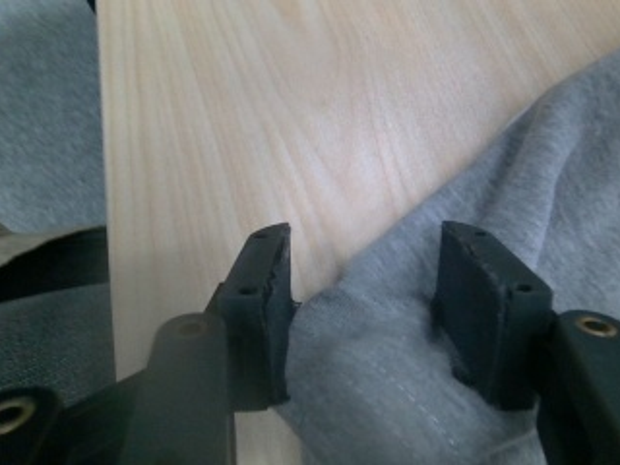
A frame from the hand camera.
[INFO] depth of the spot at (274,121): 138 mm
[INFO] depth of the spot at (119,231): 128 mm
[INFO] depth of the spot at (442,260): 92 mm
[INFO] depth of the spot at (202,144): 137 mm
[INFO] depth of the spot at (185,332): 67 mm
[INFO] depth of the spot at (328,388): 84 mm
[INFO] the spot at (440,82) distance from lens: 138 mm
